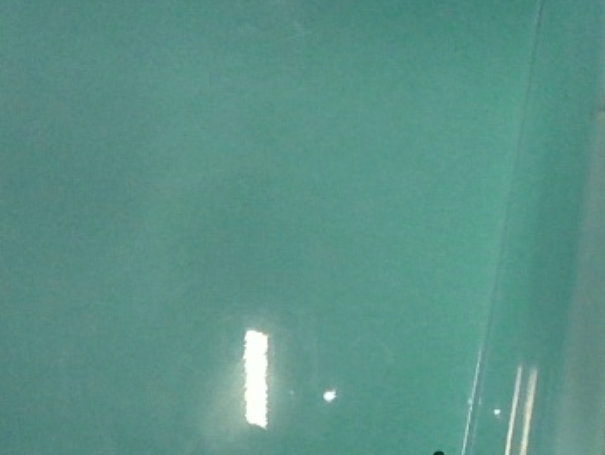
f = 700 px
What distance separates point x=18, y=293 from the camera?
Roughly 19.0 cm.
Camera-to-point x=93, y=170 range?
Roughly 19.0 cm.
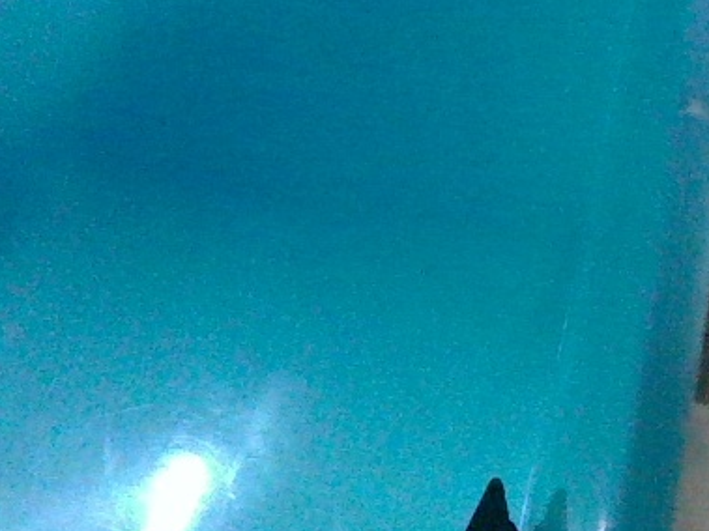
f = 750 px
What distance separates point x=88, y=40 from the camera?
Roughly 19.2 cm.
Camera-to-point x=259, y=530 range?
Roughly 15.5 cm.
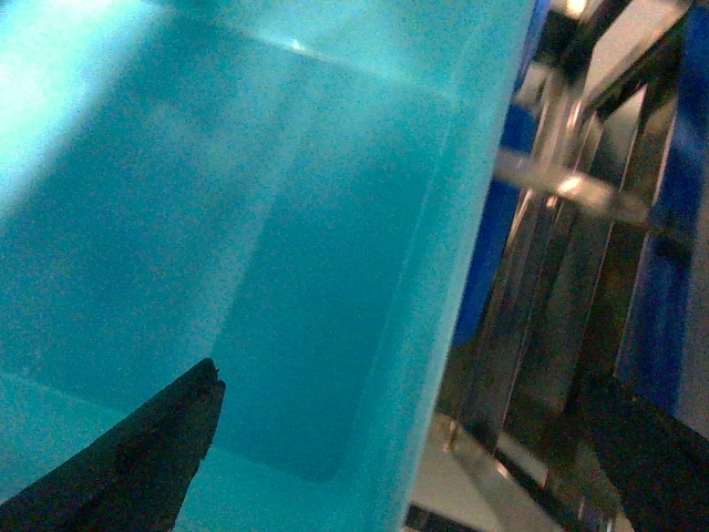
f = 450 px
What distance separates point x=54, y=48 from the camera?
Roughly 21.5 cm.
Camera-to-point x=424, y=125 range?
Roughly 21.1 cm.
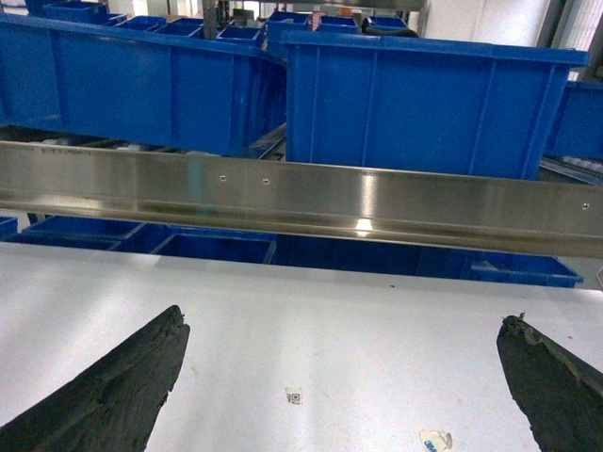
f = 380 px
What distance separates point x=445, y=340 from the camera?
Roughly 48.5 cm.
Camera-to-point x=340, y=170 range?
Roughly 43.4 cm.
